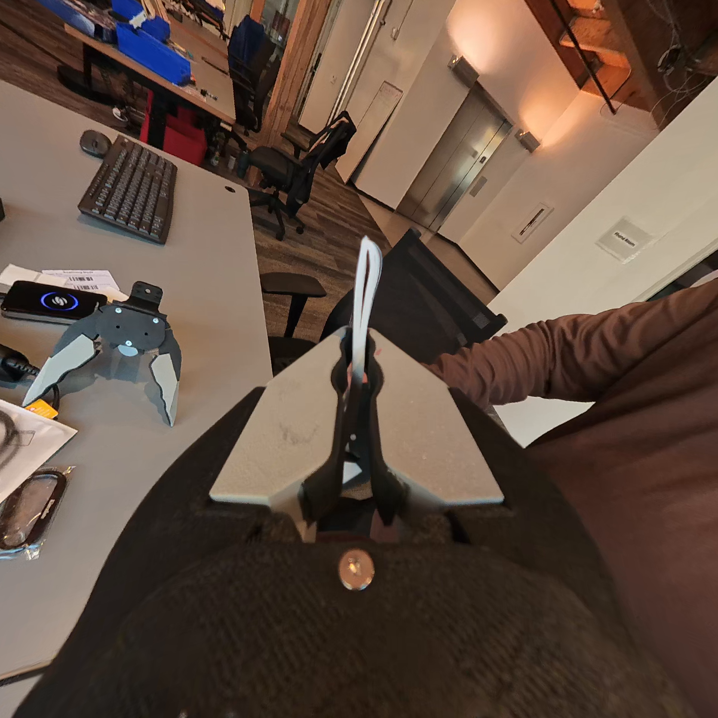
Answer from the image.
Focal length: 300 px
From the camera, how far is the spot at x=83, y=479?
The depth of the spot at x=83, y=479 is 340 millimetres.
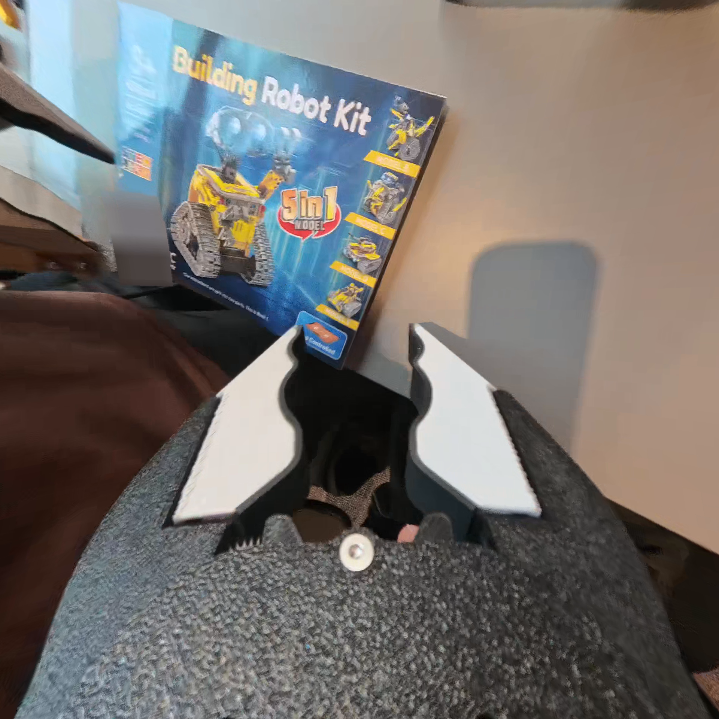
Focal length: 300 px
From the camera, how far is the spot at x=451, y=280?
The depth of the spot at x=451, y=280 is 140 millimetres.
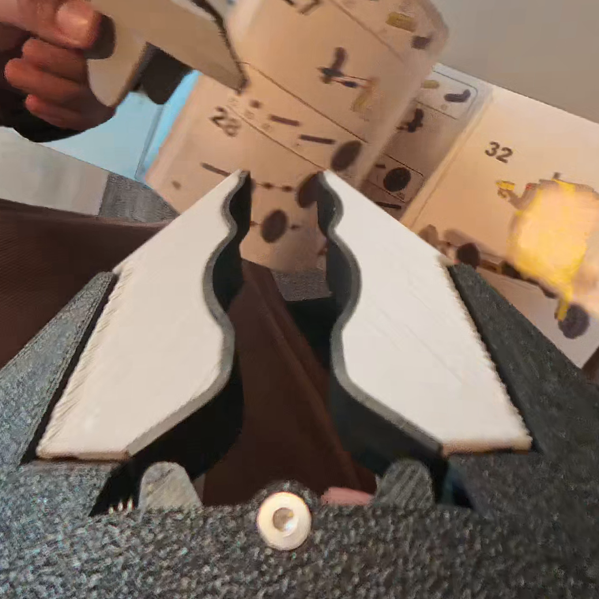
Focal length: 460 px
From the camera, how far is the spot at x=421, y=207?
The depth of the spot at x=421, y=207 is 251 millimetres.
